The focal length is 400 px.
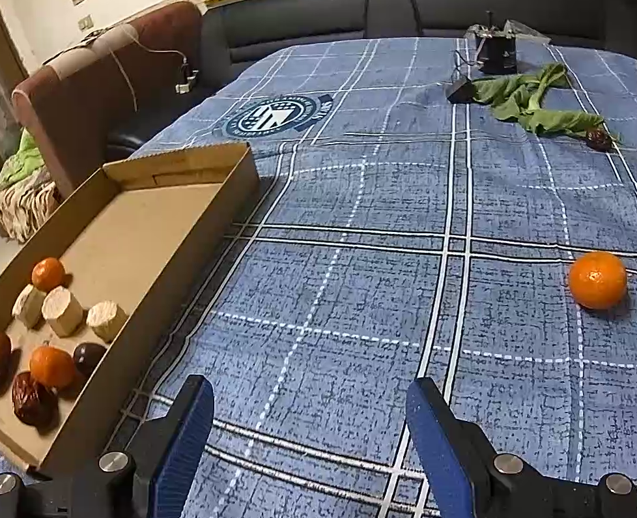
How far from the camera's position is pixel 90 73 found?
4.239 ft

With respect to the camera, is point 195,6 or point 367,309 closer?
point 367,309

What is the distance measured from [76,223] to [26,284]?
9.0 centimetres

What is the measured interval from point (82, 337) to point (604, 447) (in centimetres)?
32.9

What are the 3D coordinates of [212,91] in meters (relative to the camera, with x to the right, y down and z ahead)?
(-0.442, -0.710, 1.543)

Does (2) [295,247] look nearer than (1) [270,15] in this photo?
Yes

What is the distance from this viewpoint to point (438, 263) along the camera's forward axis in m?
0.24

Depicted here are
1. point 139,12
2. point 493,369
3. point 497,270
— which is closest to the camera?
point 493,369

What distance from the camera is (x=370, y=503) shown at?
0.481ft

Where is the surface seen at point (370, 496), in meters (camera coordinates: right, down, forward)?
(0.023, 0.101, 0.149)

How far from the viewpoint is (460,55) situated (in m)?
0.53

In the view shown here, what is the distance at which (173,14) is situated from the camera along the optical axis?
1.57 meters

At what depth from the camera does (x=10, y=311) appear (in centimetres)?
29.6

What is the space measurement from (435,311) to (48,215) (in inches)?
77.91

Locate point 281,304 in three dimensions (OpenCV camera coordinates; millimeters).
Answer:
(-23, 28, 245)

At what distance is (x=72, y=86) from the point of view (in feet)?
4.08

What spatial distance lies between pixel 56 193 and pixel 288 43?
1.18 m

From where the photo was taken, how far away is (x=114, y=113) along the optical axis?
1.45 metres

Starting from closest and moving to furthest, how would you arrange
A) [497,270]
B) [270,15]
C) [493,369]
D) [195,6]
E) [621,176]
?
[493,369] → [497,270] → [621,176] → [270,15] → [195,6]

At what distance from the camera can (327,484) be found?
0.16m

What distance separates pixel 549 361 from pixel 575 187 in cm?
16.1

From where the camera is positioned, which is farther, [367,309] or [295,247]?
[295,247]

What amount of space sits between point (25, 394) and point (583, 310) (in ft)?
1.13
